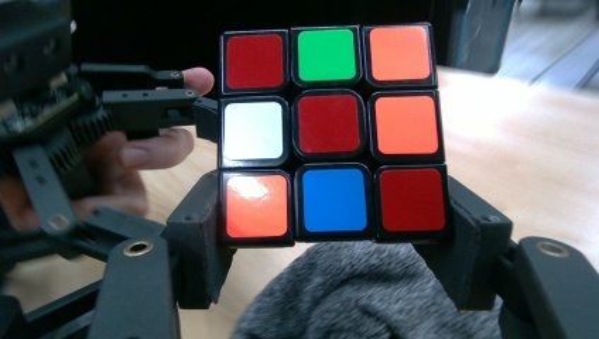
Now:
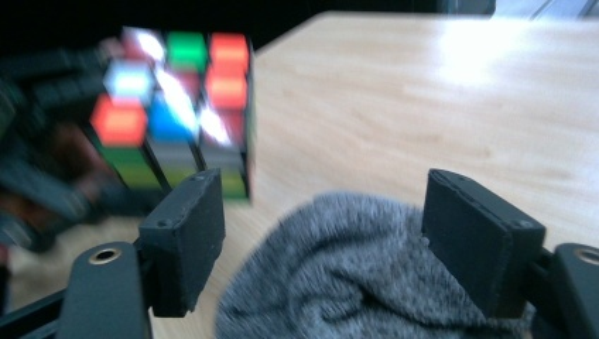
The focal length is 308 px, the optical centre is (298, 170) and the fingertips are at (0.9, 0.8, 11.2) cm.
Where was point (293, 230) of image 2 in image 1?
[320, 258]
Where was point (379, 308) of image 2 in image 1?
out of view
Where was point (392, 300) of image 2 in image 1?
out of view
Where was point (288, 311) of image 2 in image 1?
out of view
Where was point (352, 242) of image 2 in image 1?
[381, 280]
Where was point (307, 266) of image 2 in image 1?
[334, 298]
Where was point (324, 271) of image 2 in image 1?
[355, 307]
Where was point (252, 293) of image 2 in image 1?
[270, 317]
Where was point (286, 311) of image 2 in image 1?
out of view
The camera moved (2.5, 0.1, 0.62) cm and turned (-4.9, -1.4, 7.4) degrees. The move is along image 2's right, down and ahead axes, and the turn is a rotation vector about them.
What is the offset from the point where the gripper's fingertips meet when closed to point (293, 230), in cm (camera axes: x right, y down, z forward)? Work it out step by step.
In image 1: (320, 258)
Lens distortion: small
With the camera's turn undone = (320, 258) rotated by (4.9, 1.4, -7.4) degrees = (336, 226)
Parallax in x = 336 - 293 = 43 px
Pixels from centre = 336 - 298 = 38 px
Depth = (focal length * move right - pixels from centre * move ahead) / parallax = (308 * 2.5 - 38 * 0.62) / 43 = (770 - 23.56) / 43 = 746.44 / 43 = 17.4 cm
Right of the camera = (x - centre x) * depth / focal length = (293 - 298) * 17.4 / 308 = -0.3 cm
Down from the camera = (y - centre y) * depth / focal length = (230 - 170) * 17.4 / 308 = 3.4 cm
Offset = (right, down, depth) - fingertips = (-0.3, 3.4, 17.4) - (0.9, 0.8, 11.2) = (-1.2, 2.6, 6.2) cm
Between the fingers? no
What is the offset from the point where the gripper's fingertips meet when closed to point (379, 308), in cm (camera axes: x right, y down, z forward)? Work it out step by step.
In image 1: out of view, so can't triangulate
Depth: about 14.1 cm
Right of the camera = (x - centre x) * depth / focal length = (379 - 298) * 14.1 / 308 = 3.7 cm
Down from the camera = (y - centre y) * depth / focal length = (308 - 170) * 14.1 / 308 = 6.3 cm
Offset = (right, down, depth) - fingertips = (3.7, 6.3, 14.1) - (0.9, 0.8, 11.2) = (2.8, 5.5, 2.9) cm
Between the fingers? no
